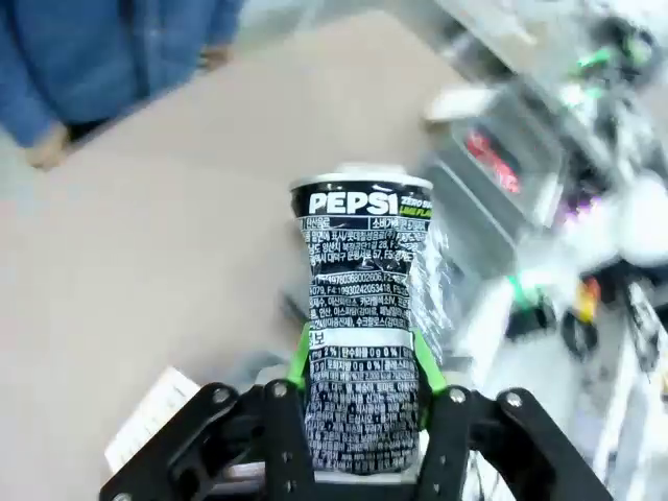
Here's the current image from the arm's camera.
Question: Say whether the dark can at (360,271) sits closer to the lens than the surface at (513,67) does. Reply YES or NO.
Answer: YES.

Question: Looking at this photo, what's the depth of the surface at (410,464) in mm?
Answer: Approx. 110 mm.

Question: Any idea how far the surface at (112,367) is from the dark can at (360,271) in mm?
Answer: Approx. 355 mm.

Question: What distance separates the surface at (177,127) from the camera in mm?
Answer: Approx. 484 mm.

